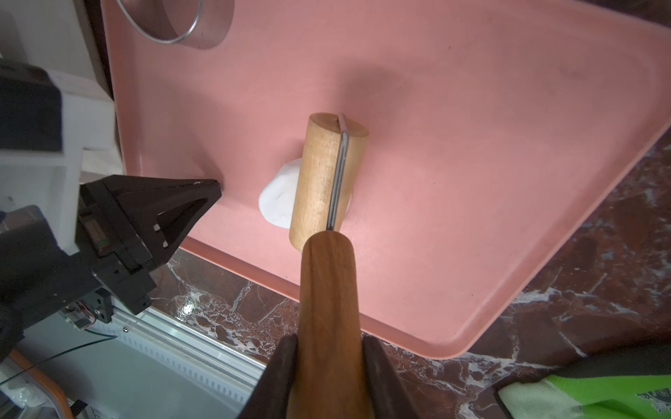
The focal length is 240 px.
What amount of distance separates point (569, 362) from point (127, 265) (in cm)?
38.3

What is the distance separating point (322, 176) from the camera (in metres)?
0.149

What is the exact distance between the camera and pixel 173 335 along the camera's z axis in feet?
1.235

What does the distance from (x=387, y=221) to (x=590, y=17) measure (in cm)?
15.9

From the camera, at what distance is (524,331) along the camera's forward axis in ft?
0.722

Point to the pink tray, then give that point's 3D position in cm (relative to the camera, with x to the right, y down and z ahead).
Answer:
(472, 145), at (10.3, -4.3, 16.8)

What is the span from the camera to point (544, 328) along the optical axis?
0.214 metres

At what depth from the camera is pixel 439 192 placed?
0.612ft

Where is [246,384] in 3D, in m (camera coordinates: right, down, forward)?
(-0.129, 0.258, 0.376)

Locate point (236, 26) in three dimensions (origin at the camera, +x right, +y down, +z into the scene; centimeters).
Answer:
(-6.8, -12.8, 17.5)

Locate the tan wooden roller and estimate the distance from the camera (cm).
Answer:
(323,182), 15.0 cm

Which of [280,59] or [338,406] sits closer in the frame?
[338,406]

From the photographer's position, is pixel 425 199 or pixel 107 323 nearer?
pixel 425 199

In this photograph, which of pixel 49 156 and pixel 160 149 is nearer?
pixel 49 156

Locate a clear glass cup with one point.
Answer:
(182,22)

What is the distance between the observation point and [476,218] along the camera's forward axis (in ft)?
0.614

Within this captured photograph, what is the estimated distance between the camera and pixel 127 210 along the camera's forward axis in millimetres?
166

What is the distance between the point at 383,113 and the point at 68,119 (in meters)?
0.179

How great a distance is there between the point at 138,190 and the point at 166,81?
9.5 centimetres

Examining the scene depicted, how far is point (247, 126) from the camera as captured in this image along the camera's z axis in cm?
20.4
